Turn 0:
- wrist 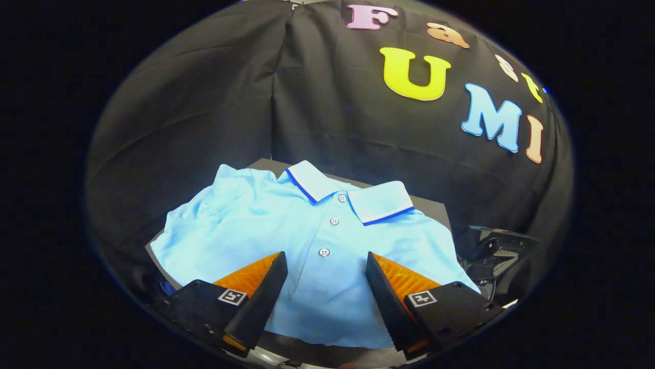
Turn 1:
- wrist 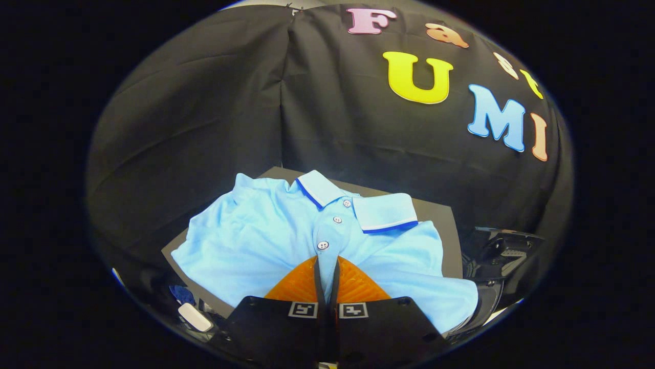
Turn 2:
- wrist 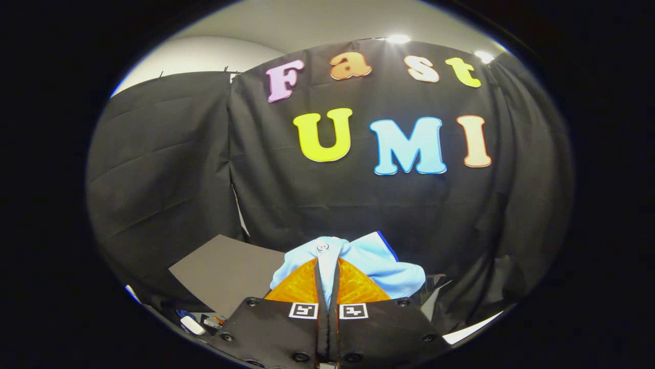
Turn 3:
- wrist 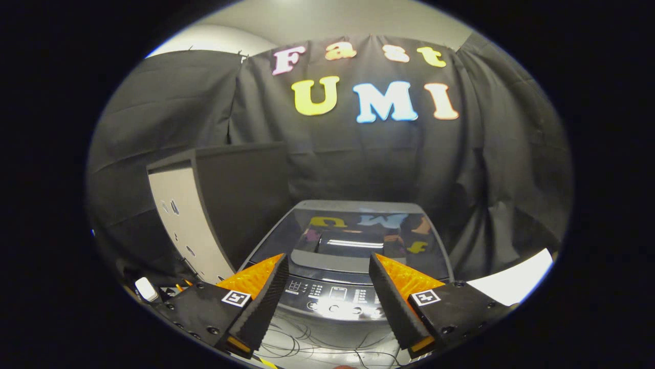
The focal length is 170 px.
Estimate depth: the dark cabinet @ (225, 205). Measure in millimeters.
Looks like 267 millimeters.
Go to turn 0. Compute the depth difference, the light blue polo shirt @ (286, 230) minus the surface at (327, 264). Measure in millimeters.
That's about 30 millimeters.
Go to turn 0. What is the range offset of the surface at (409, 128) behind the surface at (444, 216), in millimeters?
Estimated 395 millimeters.
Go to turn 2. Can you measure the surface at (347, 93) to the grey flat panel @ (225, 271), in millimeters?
I'd say 986 millimeters.
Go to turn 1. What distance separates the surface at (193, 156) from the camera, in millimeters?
The surface at (193, 156) sits about 469 millimeters away.
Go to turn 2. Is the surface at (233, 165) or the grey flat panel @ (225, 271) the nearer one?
The grey flat panel @ (225, 271).
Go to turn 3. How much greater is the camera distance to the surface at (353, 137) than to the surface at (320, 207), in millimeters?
Approximately 423 millimeters.
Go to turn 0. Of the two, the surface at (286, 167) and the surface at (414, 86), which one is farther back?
Farther: the surface at (414, 86)
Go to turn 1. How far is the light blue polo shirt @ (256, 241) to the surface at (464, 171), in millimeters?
About 850 millimeters apart.
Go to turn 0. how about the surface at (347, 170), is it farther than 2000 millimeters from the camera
no
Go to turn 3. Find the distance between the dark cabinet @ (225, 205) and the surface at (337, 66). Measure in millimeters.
1121 millimeters or so.
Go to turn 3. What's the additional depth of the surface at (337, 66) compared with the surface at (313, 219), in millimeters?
It's 363 millimeters farther away.
